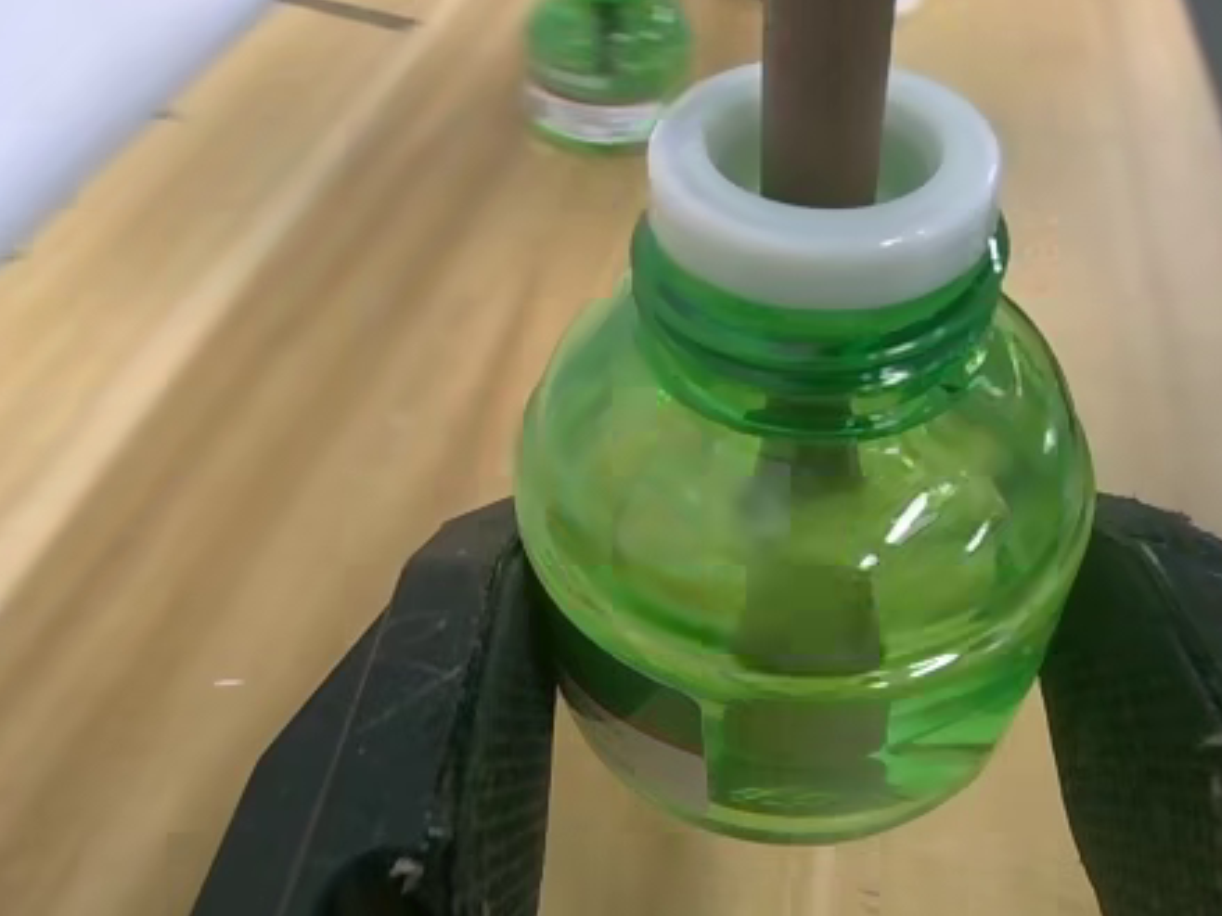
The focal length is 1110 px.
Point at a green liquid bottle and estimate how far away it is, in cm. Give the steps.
Location: (605, 34)
Endpoints: (530, 32), (688, 32)
Apparent span = 688 - 530 = 158 px
Physical span ≈ 4.1 cm
Depth = focal length · physical span / apparent span = 1110 · 4.1 / 158 = 28.8 cm
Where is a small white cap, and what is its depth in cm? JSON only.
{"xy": [772, 251], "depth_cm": 6.2}
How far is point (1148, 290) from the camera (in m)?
0.258
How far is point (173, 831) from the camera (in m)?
0.155
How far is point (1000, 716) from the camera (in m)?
0.082
